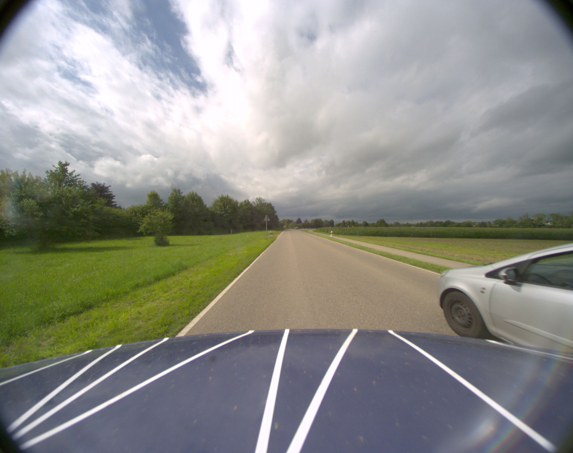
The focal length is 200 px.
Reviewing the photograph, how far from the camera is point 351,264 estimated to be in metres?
8.55

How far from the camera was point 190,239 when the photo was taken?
29.7 m

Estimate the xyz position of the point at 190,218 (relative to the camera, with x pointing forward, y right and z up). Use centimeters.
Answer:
(4686, -2269, 232)

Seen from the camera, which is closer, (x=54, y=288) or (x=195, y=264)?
(x=54, y=288)

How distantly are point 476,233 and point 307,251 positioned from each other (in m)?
62.5

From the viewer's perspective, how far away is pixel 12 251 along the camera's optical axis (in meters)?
17.6

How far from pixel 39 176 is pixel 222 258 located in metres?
34.9

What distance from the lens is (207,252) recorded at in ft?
45.5

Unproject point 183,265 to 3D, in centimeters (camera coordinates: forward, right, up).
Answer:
(895, -462, -165)

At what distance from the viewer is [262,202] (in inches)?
2921

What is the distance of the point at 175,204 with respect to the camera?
43816 mm

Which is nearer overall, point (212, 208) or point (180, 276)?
point (180, 276)

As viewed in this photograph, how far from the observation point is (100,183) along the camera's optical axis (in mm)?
42658

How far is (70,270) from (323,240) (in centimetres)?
2058

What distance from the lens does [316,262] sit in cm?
927

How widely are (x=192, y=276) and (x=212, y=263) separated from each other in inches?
99.8

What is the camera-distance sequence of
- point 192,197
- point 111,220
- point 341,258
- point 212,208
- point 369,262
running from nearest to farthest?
point 369,262 → point 341,258 → point 111,220 → point 192,197 → point 212,208

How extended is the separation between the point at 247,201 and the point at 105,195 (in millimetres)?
37085

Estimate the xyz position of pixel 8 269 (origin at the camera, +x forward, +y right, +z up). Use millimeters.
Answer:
(11263, -15649, -2283)

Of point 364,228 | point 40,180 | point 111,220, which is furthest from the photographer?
point 364,228

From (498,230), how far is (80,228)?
84.1m

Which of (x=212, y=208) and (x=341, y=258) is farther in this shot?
(x=212, y=208)

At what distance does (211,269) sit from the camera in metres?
8.61
